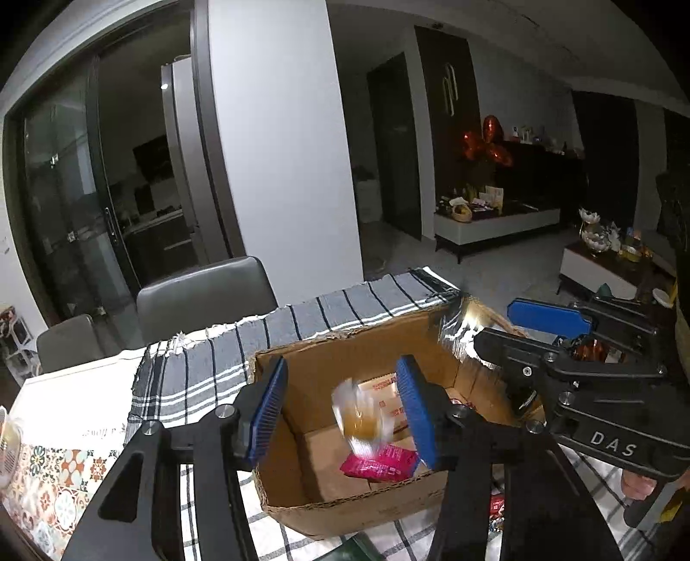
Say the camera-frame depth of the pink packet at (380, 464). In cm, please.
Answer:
23.4 cm
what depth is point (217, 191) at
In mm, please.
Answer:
1073 mm
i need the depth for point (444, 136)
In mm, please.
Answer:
2003 mm
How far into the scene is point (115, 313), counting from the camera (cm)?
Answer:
120.6 cm
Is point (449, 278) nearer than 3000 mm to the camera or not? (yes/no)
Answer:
yes
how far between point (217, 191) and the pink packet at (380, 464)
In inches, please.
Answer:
48.4 in
